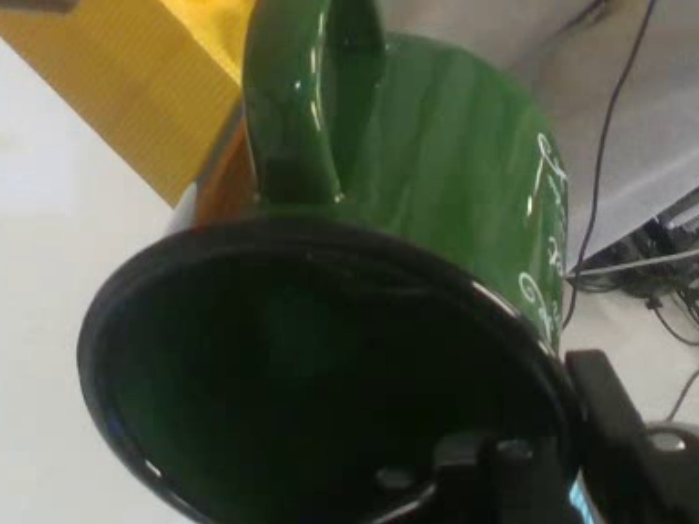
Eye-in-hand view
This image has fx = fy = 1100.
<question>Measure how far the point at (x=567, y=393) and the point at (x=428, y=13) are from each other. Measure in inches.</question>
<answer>Approximately 32.1 inches.</answer>
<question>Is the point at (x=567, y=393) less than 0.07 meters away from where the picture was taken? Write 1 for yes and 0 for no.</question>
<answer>0</answer>
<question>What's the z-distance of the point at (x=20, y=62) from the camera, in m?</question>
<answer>I'd say 0.581 meters.</answer>
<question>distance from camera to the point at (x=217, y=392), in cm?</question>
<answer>Close to 20.6 centimeters.</answer>
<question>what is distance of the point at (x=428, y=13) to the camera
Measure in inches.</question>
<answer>37.2 inches or so.</answer>
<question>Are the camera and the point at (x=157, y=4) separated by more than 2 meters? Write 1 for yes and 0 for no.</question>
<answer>0</answer>
